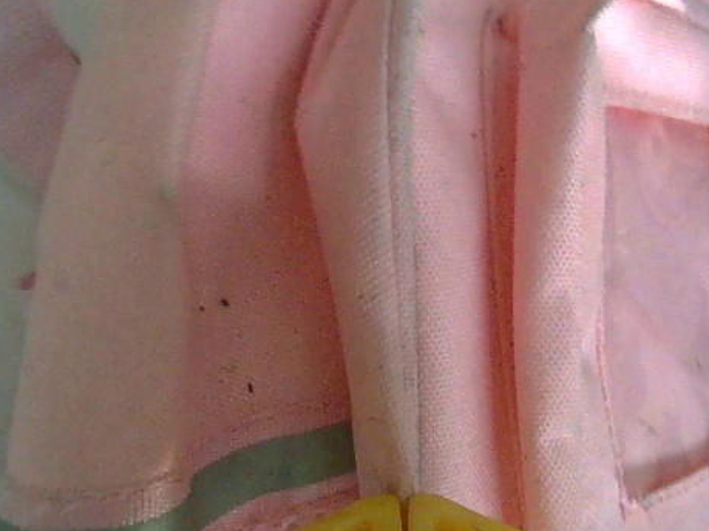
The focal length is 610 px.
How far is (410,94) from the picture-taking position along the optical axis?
0.339ft

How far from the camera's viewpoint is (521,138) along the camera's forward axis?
117mm

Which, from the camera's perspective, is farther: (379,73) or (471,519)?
(379,73)

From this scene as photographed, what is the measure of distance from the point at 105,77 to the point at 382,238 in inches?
2.36

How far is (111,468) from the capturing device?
0.094m

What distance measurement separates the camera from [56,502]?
94mm

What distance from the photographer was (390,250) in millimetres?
98

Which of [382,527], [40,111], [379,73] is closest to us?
[382,527]

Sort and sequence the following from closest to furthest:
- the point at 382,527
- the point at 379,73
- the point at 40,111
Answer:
the point at 382,527 → the point at 379,73 → the point at 40,111

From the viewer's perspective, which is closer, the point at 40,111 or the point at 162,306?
the point at 162,306

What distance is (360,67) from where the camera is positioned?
10.5 cm

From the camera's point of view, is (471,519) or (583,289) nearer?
(471,519)

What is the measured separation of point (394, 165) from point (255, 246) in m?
0.032

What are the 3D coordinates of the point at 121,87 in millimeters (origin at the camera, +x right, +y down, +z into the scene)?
(-41, -32, 113)

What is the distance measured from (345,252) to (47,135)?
0.251 feet

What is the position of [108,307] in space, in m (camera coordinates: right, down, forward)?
(-0.040, 0.007, 0.101)

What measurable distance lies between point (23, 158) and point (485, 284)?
0.324ft

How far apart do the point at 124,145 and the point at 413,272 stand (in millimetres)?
54

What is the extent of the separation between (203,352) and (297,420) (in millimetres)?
22

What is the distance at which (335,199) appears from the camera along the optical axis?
0.342 feet

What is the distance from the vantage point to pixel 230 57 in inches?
4.57

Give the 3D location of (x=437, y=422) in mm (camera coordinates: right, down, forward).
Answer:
(14, 26, 98)

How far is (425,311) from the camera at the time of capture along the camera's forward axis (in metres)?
0.100
